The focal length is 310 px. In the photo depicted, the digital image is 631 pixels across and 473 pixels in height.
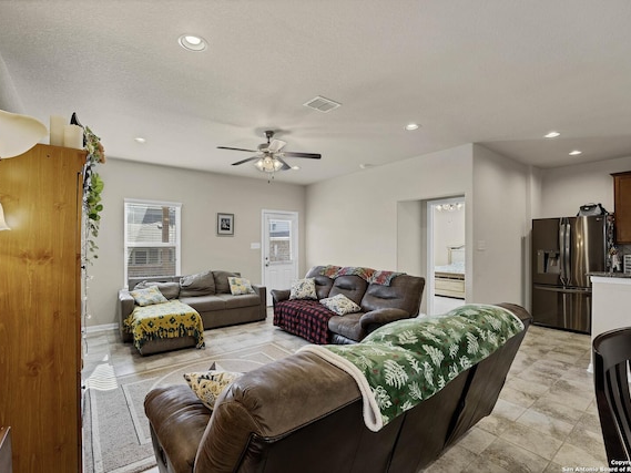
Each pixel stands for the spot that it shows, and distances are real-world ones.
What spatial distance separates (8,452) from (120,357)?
8.88ft

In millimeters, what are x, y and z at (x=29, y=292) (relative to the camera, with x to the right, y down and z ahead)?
(-1454, 287, 1516)

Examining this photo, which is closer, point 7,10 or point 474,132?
point 7,10

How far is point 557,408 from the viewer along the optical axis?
268 cm

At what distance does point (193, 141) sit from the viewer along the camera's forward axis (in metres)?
4.05

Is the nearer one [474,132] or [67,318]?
[67,318]

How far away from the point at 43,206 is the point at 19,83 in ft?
6.04

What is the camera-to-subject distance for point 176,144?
4.19 metres

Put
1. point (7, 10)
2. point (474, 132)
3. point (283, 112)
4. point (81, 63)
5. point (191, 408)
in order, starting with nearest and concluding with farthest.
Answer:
point (191, 408) < point (7, 10) < point (81, 63) < point (283, 112) < point (474, 132)

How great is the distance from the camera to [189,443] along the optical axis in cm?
116

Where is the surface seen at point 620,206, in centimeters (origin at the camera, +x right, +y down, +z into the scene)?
(454, -45, 484)

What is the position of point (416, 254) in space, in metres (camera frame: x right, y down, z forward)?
(1.76, 0.31, 5.55)

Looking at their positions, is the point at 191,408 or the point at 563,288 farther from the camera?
the point at 563,288

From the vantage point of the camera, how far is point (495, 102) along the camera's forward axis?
122 inches

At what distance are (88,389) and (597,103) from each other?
5588mm

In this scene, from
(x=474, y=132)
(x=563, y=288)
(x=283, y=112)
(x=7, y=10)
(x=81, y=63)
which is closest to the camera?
(x=7, y=10)

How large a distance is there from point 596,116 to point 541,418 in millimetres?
3149

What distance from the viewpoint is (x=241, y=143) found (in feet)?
13.7

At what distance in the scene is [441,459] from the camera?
202cm

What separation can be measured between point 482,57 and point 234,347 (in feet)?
13.0

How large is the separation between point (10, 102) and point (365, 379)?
343 cm

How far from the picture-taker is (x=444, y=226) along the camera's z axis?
8771 mm

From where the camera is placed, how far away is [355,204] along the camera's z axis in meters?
6.10
